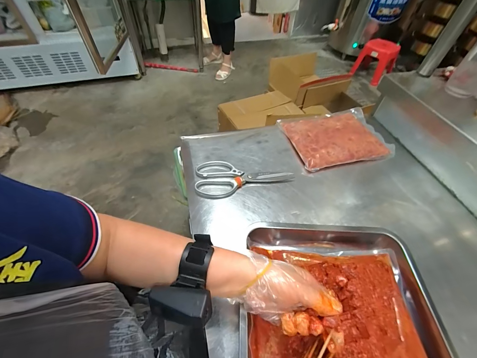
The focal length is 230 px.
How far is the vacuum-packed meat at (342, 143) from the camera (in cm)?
63.5
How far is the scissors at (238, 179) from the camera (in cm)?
53.7
